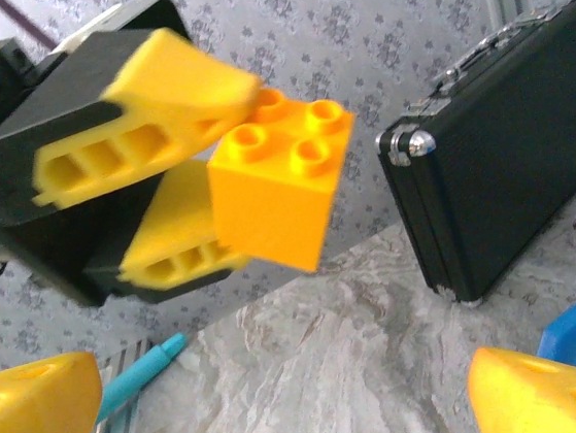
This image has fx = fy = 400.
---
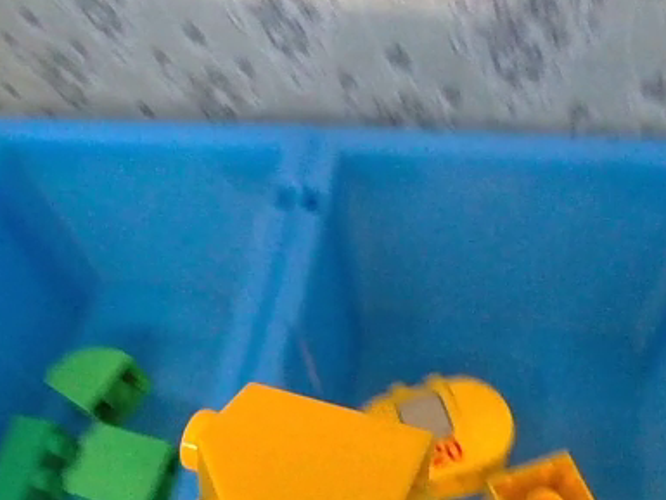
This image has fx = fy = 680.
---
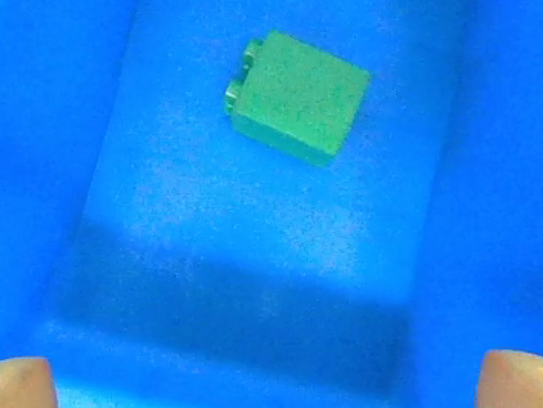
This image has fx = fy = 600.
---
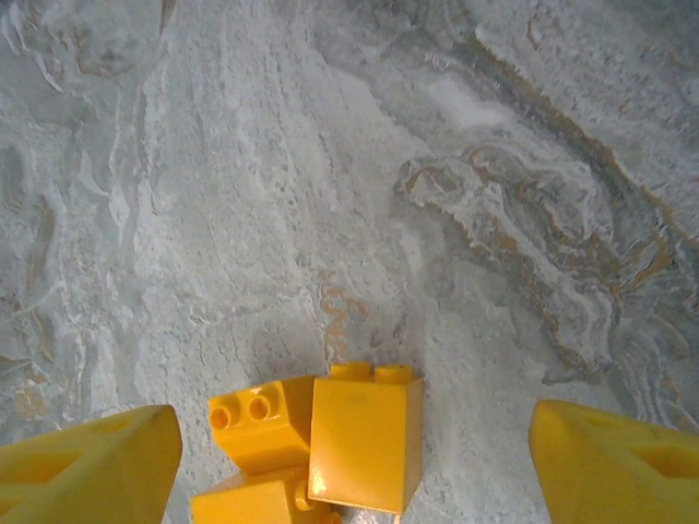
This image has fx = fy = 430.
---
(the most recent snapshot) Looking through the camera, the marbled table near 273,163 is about 7.9 inches away.
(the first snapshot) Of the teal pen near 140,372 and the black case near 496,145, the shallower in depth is the black case.
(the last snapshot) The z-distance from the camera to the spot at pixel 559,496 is 3.2 inches.
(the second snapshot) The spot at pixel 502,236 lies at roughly 10.8 inches from the camera.
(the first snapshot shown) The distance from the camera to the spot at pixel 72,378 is 3.2 inches.
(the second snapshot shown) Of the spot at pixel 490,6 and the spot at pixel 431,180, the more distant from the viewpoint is the spot at pixel 490,6.
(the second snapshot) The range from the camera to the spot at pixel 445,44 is 12.7 inches.
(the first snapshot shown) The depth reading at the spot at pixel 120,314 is 25.1 inches.
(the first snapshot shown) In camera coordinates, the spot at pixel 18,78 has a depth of 5.2 inches.
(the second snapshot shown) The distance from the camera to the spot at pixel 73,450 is 11.7 inches.
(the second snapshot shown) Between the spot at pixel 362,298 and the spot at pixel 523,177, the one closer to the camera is the spot at pixel 523,177.
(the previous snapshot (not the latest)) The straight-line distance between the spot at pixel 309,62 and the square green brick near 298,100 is 0.5 inches.
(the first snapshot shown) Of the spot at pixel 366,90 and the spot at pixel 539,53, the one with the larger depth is the spot at pixel 366,90.
